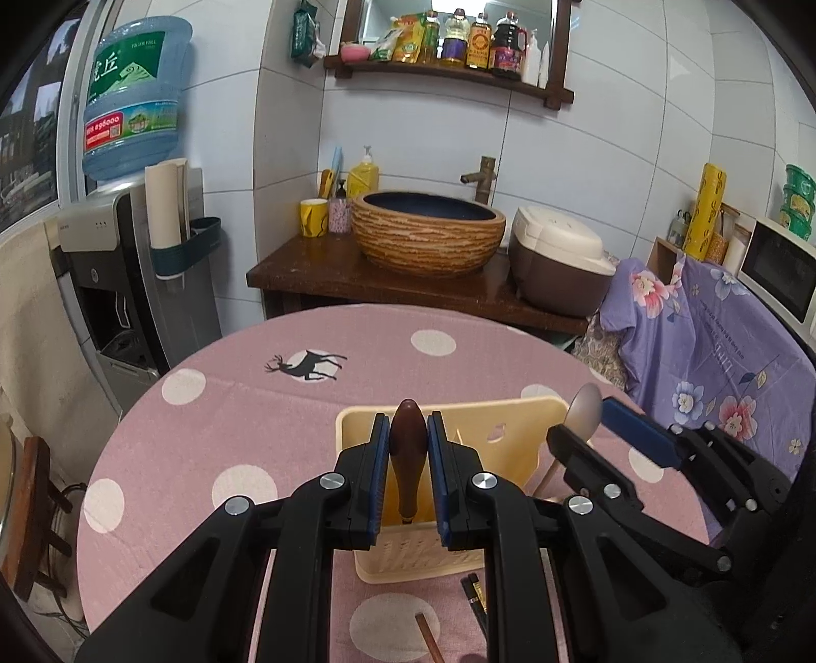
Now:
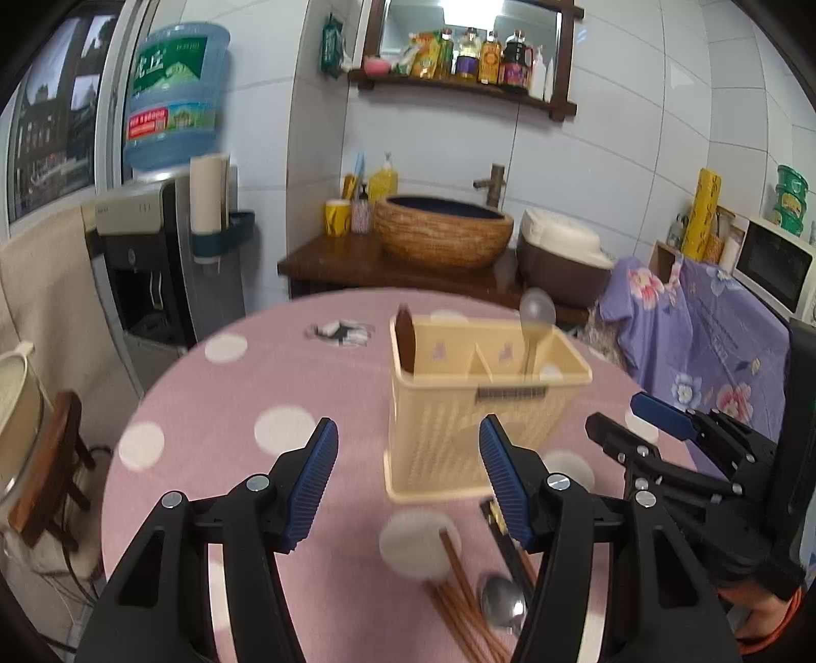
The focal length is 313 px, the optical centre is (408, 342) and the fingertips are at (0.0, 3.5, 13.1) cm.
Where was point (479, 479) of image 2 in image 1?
[460, 558]
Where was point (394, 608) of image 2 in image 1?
out of view
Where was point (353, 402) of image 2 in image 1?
[318, 458]
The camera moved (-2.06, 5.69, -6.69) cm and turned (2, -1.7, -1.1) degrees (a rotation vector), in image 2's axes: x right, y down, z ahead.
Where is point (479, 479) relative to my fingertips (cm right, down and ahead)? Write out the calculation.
In image 1: (460, 558)
Lens distortion: too large to triangulate
Depth by eye ≈ 26.0 cm
Right of the camera ≈ 6.4 cm
Down from the camera ≈ 12.5 cm
Offset = (right, down, depth) - fingertips = (6.4, 12.5, 26.0) - (0.0, 3.5, 13.1) = (6.4, 9.0, 12.9) cm
If I closed now, would that point be between the fingertips? no
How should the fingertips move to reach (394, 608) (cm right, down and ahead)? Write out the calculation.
In image 1: out of view, so can't triangulate
Depth by eye ≈ 17.5 cm
Right of the camera ≈ -1.1 cm
Down from the camera ≈ 20.4 cm
Offset = (right, down, depth) - fingertips = (-1.1, 20.4, 17.5) - (0.0, 3.5, 13.1) = (-1.1, 16.9, 4.4) cm
If I closed now, would that point be between the fingertips? no
